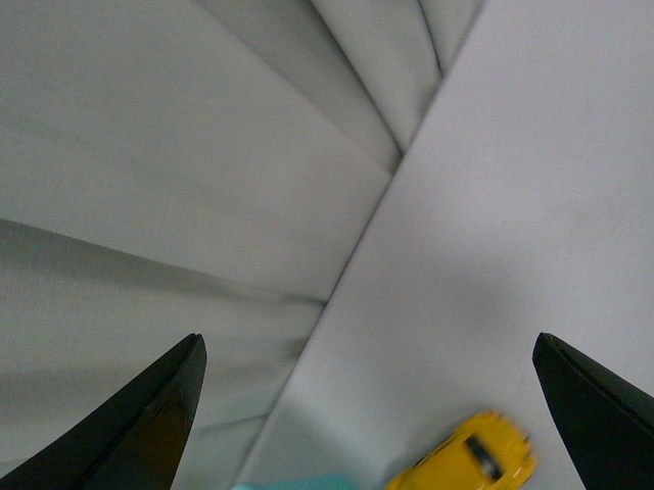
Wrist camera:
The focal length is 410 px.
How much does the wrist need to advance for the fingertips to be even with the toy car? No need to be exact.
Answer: Approx. 67 millimeters.
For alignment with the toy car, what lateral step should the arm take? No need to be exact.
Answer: Right by 85 millimeters.
